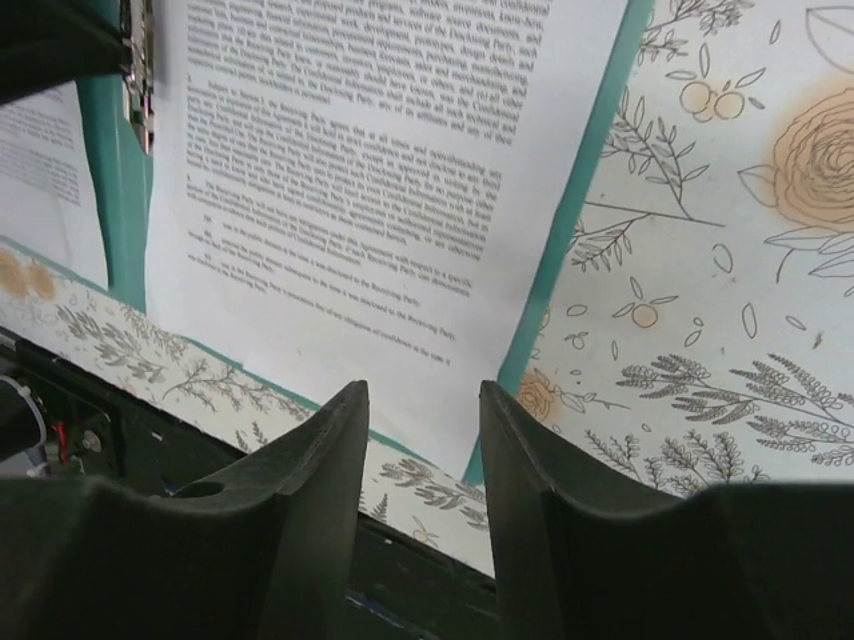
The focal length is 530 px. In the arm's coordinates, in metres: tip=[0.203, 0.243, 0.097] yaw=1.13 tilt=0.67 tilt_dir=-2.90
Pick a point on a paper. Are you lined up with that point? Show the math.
Paper: at (363, 159)
Going straight down, the gripper lands at: (515, 305)
Gap right in the image ≈ -0.070 m
Gap up in the image ≈ 0.057 m
Image right, in the arm's axes = (cos(yaw), sin(yaw)) = (cos(1.13), sin(1.13)) = (0.427, 0.904)
Image up, in the arm's axes = (-sin(yaw), cos(yaw)) = (-0.904, 0.427)
Move = gap right · image right + gap up · image up = -0.070 · (0.427, 0.904) + 0.057 · (-0.904, 0.427) = (-0.081, -0.039) m
Target = tip + move = (0.203, 0.243) + (-0.081, -0.039) = (0.122, 0.204) m
Distance to move = √((-0.081)² + (-0.039)²) = 0.090 m
Lined up (within 0.02 m)? 0.090 ≥ 0.02, so no
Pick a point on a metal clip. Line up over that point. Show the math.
Metal clip: at (140, 80)
Going straight down, the gripper lands at: (515, 305)
Gap right in the image ≈ -0.192 m
Gap up in the image ≈ 0.092 m
Image right, in the arm's axes = (cos(yaw), sin(yaw)) = (cos(1.13), sin(1.13)) = (0.427, 0.904)
Image up, in the arm's axes = (-sin(yaw), cos(yaw)) = (-0.904, 0.427)
Move = gap right · image right + gap up · image up = -0.192 · (0.427, 0.904) + 0.092 · (-0.904, 0.427) = (-0.165, -0.134) m
Target = tip + move = (0.203, 0.243) + (-0.165, -0.134) = (0.038, 0.109) m
Distance to move = √((-0.165)² + (-0.134)²) = 0.213 m
Lined up to begin with (within 0.02 m)? 0.213 ≥ 0.02, so no
